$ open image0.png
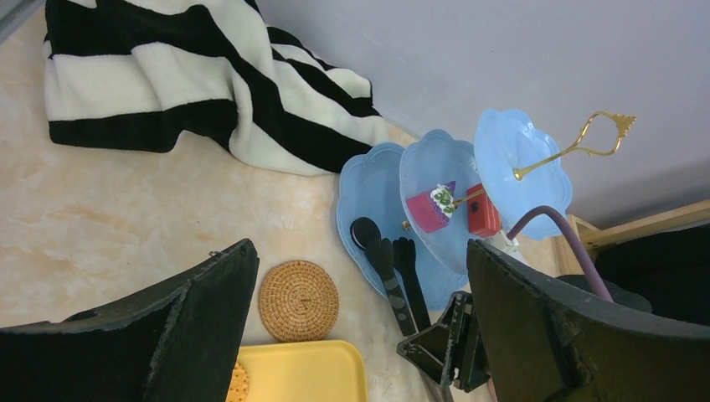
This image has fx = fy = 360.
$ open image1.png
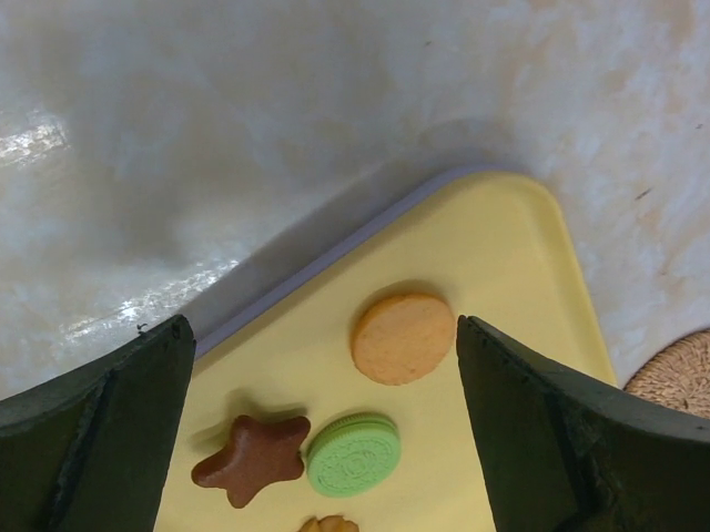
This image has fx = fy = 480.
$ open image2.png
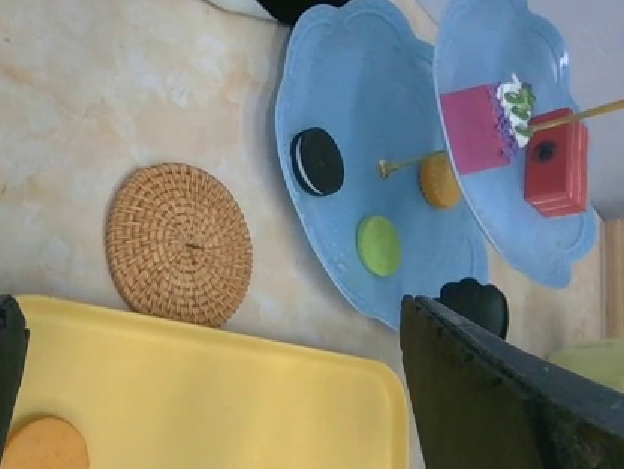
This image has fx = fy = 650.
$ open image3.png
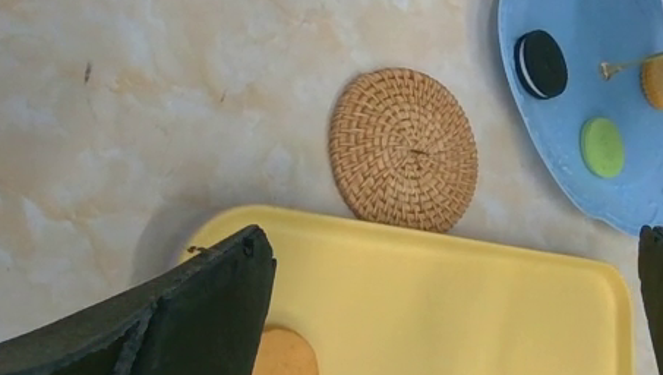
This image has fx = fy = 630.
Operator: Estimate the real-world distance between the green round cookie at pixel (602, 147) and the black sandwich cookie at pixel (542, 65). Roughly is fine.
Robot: Around 0.08 m.
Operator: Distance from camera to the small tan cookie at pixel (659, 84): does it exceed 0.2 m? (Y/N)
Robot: Y.
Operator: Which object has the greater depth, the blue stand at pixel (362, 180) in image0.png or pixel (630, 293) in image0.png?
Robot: The blue stand at pixel (362, 180) in image0.png.
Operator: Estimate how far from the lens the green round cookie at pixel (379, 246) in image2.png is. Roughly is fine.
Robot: Around 0.48 m.
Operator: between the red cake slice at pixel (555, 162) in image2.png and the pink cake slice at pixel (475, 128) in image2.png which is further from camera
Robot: The red cake slice.
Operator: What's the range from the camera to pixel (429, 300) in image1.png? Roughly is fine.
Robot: Around 0.19 m.
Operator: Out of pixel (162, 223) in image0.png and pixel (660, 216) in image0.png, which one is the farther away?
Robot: Pixel (660, 216) in image0.png.
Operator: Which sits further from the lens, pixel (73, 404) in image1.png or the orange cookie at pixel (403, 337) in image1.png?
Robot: The orange cookie at pixel (403, 337) in image1.png.
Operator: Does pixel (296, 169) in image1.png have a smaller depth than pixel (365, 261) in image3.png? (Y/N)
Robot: Y.
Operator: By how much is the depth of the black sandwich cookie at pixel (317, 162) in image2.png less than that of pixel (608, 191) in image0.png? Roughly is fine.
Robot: 0.33 m.
